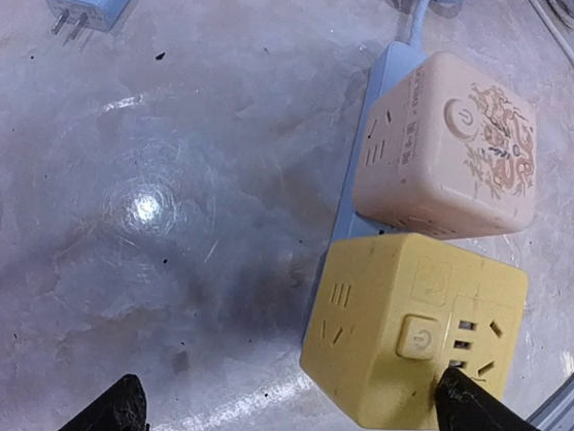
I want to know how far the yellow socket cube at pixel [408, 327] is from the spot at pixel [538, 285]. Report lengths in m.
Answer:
0.196
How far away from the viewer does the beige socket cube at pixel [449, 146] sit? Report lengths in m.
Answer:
0.106
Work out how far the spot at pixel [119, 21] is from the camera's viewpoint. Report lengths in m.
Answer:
0.171
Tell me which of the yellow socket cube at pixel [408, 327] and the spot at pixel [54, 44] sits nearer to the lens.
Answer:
yellow socket cube at pixel [408, 327]
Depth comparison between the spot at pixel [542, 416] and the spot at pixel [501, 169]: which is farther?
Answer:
spot at pixel [542, 416]
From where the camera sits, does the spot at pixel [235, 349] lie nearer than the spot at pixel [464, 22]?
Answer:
yes
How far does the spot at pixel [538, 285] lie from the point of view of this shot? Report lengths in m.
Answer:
0.219
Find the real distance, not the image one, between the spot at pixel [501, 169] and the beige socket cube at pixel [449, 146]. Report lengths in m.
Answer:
0.024
